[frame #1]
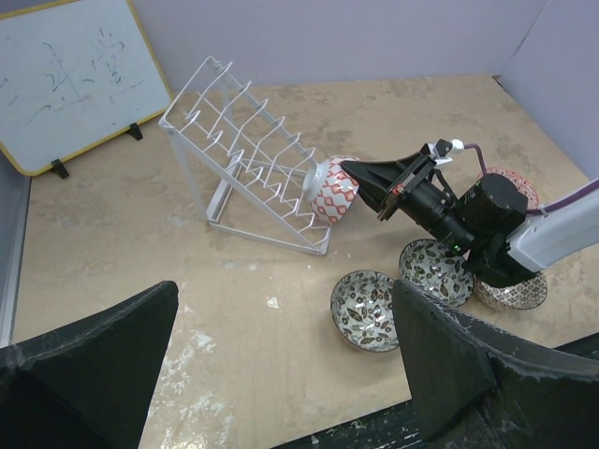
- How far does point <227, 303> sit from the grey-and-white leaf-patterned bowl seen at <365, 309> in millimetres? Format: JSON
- {"value_mm": 204}
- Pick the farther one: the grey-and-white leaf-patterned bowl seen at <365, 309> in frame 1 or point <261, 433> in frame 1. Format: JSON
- {"value": "grey-and-white leaf-patterned bowl seen at <365, 309> in frame 1"}
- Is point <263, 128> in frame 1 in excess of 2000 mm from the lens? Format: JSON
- {"value": false}
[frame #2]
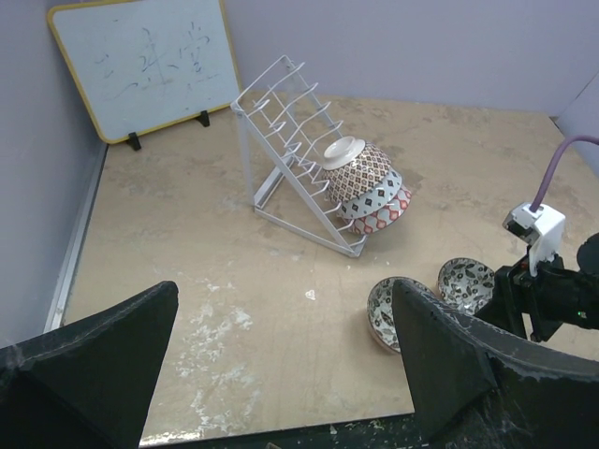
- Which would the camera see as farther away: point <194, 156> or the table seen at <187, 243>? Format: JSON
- {"value": "point <194, 156>"}
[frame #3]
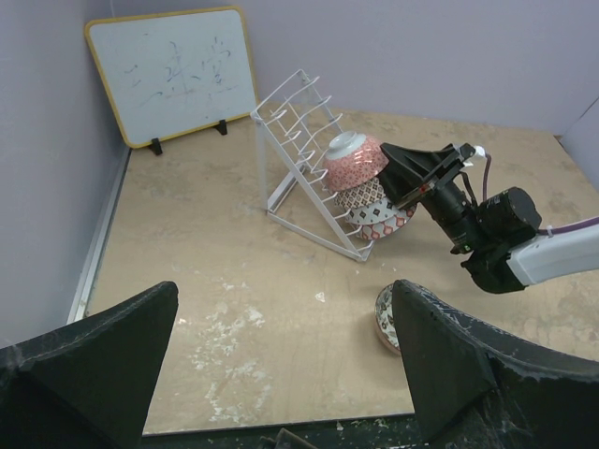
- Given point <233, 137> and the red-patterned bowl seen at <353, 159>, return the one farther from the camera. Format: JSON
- {"value": "point <233, 137>"}
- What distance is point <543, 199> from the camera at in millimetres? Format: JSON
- {"value_mm": 858}
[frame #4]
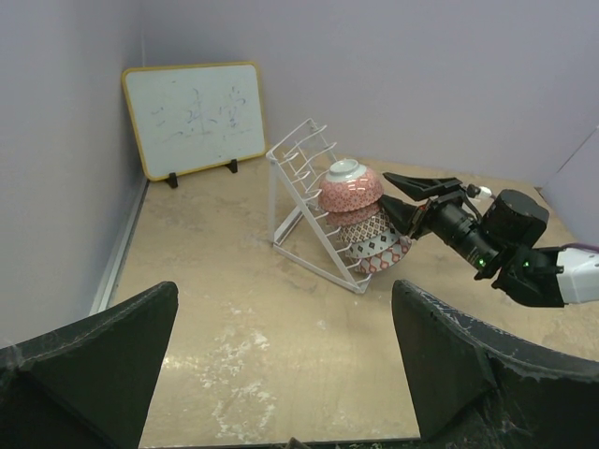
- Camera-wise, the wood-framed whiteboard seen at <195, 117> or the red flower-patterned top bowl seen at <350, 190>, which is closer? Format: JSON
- {"value": "red flower-patterned top bowl"}
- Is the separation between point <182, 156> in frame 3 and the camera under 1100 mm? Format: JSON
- {"value": true}
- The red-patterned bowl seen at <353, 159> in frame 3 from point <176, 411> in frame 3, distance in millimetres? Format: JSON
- {"value_mm": 417}
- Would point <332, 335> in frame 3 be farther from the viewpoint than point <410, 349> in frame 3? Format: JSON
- {"value": true}
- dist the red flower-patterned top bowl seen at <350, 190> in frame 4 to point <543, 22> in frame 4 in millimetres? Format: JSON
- {"value_mm": 647}
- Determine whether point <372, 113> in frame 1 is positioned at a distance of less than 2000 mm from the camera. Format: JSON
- {"value": true}
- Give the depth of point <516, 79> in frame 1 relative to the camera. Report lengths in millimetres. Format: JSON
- {"value_mm": 1013}
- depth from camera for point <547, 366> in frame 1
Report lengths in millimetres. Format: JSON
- {"value_mm": 63}
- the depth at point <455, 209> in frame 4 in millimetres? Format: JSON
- {"value_mm": 549}
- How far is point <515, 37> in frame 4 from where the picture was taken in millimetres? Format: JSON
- {"value_mm": 828}
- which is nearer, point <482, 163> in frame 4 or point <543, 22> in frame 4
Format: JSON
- {"value": "point <543, 22> in frame 4"}
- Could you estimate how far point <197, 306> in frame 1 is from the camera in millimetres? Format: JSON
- {"value_mm": 523}
